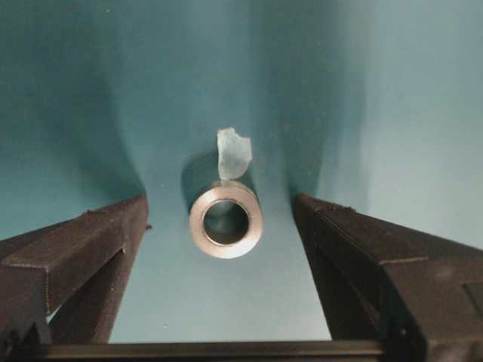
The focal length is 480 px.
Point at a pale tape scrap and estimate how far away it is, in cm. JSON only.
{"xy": [233, 154], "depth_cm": 14.7}
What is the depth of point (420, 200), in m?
0.15
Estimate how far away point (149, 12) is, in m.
0.14
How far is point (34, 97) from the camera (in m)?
0.14
